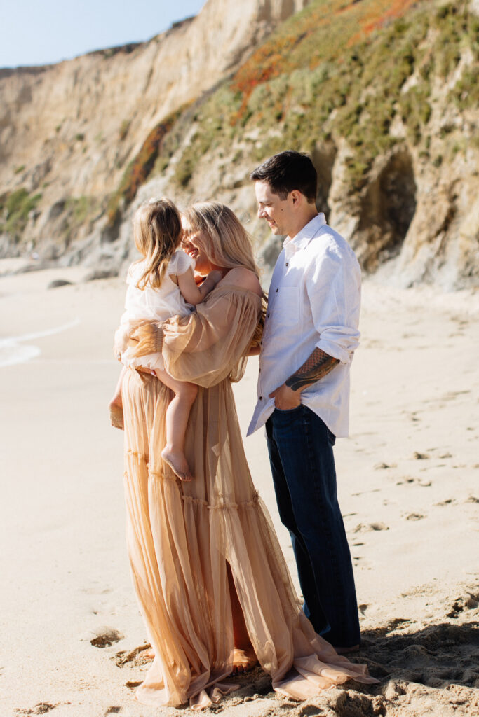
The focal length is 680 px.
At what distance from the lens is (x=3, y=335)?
45.6 feet

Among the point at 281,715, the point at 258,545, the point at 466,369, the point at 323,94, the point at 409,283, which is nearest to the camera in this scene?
the point at 281,715

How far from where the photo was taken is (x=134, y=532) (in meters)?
2.65

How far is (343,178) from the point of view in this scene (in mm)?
15117

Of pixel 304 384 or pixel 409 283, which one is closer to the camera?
pixel 304 384

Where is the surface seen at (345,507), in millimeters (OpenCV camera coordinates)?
(648, 912, 4148)

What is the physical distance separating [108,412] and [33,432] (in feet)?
2.78

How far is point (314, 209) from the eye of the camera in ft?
9.04

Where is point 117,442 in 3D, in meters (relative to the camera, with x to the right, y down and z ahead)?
(-1.07, 0.74, 5.95)

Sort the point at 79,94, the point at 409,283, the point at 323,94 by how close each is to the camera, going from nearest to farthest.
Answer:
the point at 409,283, the point at 323,94, the point at 79,94

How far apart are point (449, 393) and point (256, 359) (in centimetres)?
341

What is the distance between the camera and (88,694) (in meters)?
2.51

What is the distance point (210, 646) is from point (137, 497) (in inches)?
24.7

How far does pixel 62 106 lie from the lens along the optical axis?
140 ft

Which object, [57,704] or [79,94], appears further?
[79,94]

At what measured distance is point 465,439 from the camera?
16.6ft

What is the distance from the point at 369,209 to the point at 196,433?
1291 centimetres

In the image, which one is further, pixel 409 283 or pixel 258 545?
pixel 409 283

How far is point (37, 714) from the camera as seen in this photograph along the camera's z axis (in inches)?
93.4

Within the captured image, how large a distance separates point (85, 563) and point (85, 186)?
3383cm

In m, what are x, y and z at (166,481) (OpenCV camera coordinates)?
(-0.28, 0.47, 2.60)

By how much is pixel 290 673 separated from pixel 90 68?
145 ft

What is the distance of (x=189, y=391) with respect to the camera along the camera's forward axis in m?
2.60
